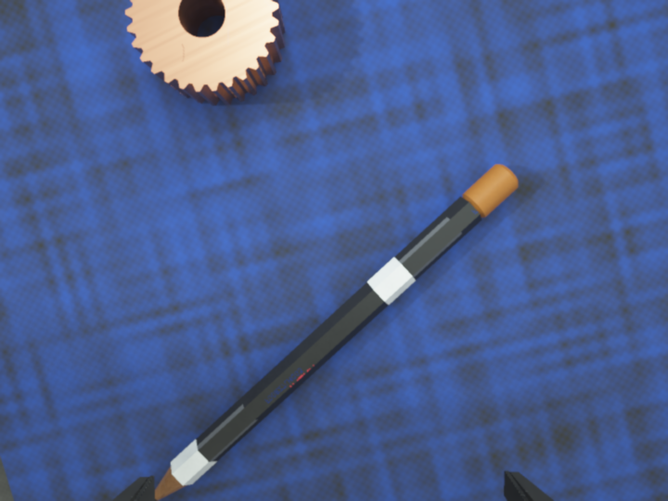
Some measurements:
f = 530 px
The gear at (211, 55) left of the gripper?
Yep

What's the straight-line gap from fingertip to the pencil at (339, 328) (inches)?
1.6in

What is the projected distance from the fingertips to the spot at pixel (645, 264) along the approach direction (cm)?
1.8cm

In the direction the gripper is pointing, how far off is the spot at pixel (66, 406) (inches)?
0.8in

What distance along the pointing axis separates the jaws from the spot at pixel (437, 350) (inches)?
0.7in

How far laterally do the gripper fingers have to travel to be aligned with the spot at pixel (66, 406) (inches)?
Left: 3.1in

